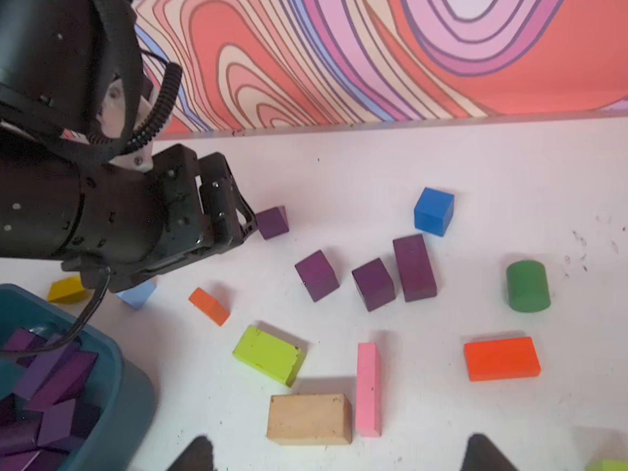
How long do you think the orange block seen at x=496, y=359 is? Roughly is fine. 0.05 metres
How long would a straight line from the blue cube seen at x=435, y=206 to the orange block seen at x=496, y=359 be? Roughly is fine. 0.14 metres
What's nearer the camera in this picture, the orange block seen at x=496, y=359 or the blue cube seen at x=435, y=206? the orange block
